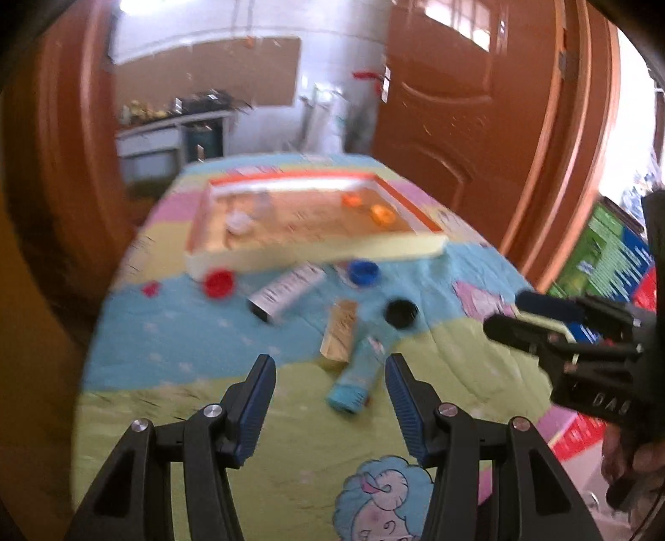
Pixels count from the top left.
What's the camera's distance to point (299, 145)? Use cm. 196.9
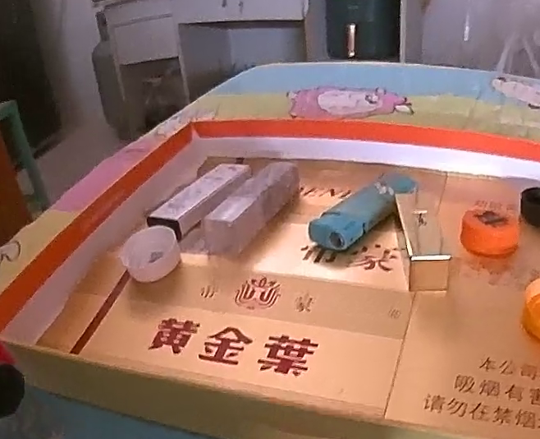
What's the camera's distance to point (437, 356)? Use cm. 18.5
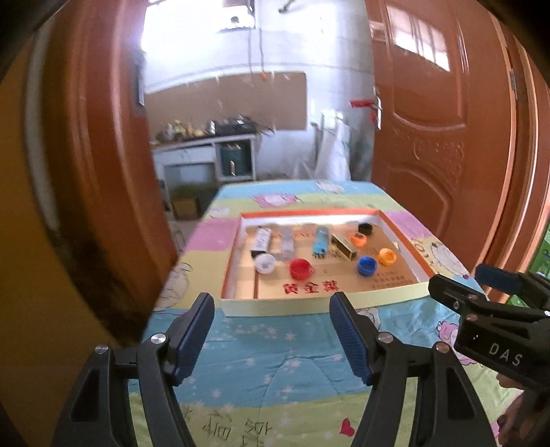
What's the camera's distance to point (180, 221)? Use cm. 189.5
